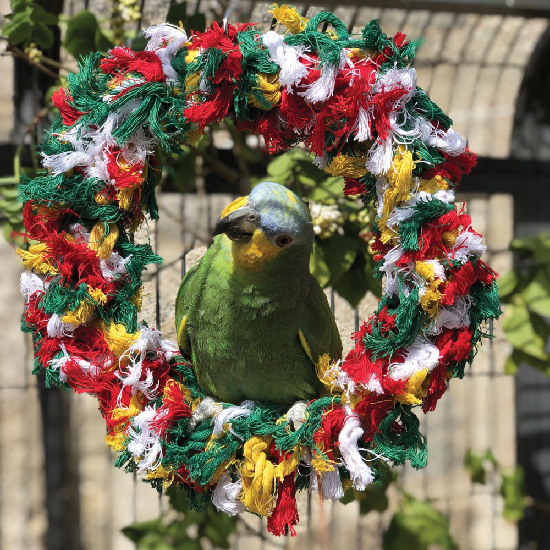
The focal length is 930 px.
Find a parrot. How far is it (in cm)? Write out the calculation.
Location: (258, 303)
Edges: (254, 399), (261, 183)
Size in the image = sqrt((261 - 254)^2 + (399 - 183)^2) = 216 px
True size: about 16.5 cm
Distance = focal length * true size / size in the image = 930 * 16.5 / 216 = 71.0 cm
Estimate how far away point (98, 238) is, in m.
0.69
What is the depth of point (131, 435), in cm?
67.5
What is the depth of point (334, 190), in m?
0.85
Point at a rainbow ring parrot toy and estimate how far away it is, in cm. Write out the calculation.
Location: (253, 275)
Edges: (222, 28), (291, 529)
Size in the image = sqrt((291 - 222)^2 + (529 - 28)^2) = 506 px
True size: about 37.0 cm
Distance = focal length * true size / size in the image = 930 * 37.0 / 506 = 68.0 cm
